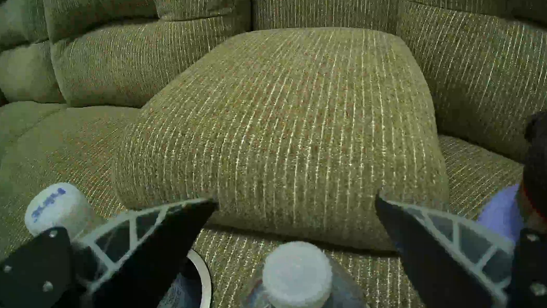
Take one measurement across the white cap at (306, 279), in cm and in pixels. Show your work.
Physical size ≈ 2.6 cm
Endpoints: (262, 279), (332, 279)
Size in pixels = 332 - 262 = 70 px
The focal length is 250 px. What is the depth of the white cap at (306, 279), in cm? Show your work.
Distance = focal length × physical size / size in pixels = 250 × 2.6 / 70 = 9.3 cm
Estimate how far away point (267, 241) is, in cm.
22.0
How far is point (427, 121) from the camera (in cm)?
21.1
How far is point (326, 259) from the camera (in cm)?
9.5
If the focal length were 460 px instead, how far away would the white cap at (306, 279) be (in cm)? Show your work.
Distance = focal length × physical size / size in pixels = 460 × 2.6 / 70 = 17.1 cm
